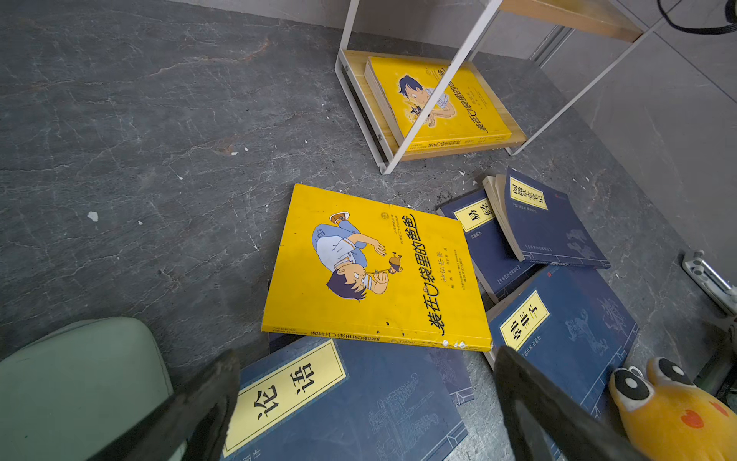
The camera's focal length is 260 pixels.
Stretching a string straight from the camera to each, which of the labelled navy book at pixel (549, 237) or the yellow book at pixel (374, 277) needs less string?

The yellow book

Measuring the labelled navy book at pixel (549, 237)'s sideways offset from the gripper along the camera's right-to-left axis, is it negative or positive?

Negative

For a person standing opposite the camera and facing it, which side of the labelled navy book at pixel (549, 237) is the yellow book at pixel (374, 277) on from their point of view, left or right?

Right

For the yellow book at pixel (374, 277) and the labelled navy book at pixel (549, 237) to be equally far from the camera by moving only the yellow book at pixel (374, 277), should the yellow book at pixel (374, 277) go toward the camera or away from the camera?

Away from the camera

